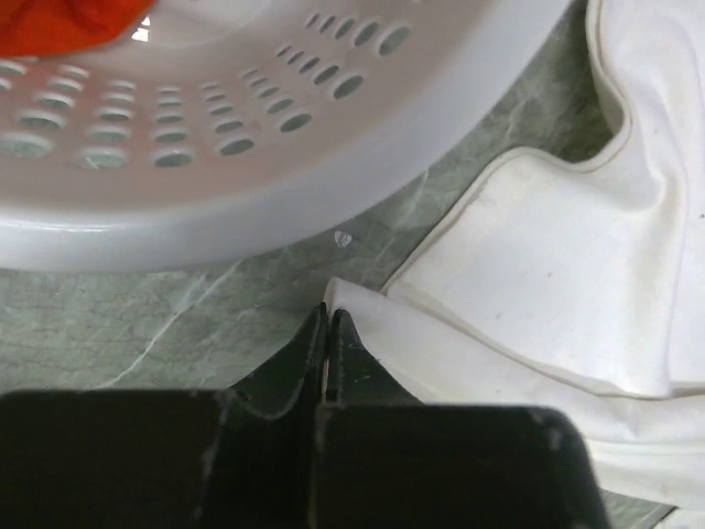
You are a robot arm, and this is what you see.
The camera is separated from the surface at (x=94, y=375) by 16.5 cm.
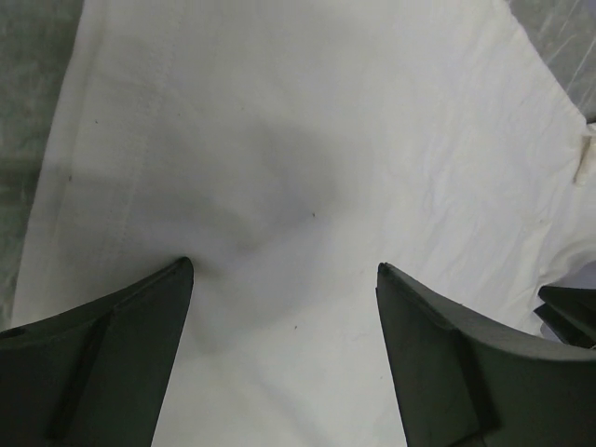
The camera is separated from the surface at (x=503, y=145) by 27.1 cm.
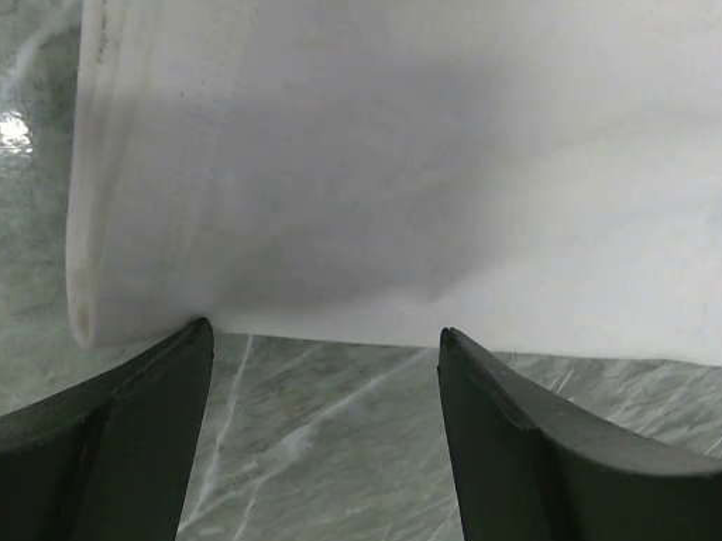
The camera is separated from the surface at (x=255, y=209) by 13.7 cm.
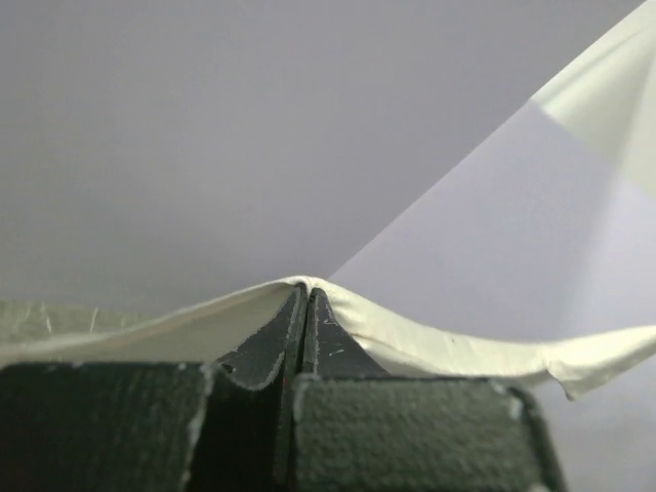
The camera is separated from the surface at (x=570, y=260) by 79.6 cm.
